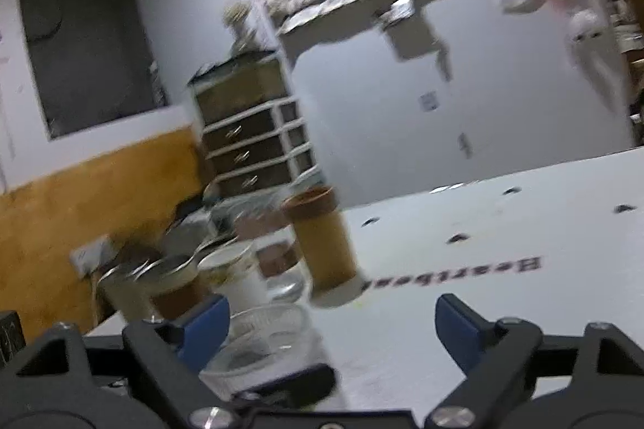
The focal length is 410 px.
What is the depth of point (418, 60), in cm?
130.9
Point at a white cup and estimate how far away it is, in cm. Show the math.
Location: (230, 272)
Edges: (208, 287), (259, 270)
Size in pixels = √((259 − 208)² + (287 − 270)²) = 54 px
True size ≈ 6.2 cm
Depth = focal length × true size / size in pixels = 410 × 6.2 / 54 = 47.1 cm
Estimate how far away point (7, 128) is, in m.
1.01
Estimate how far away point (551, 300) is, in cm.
33.9
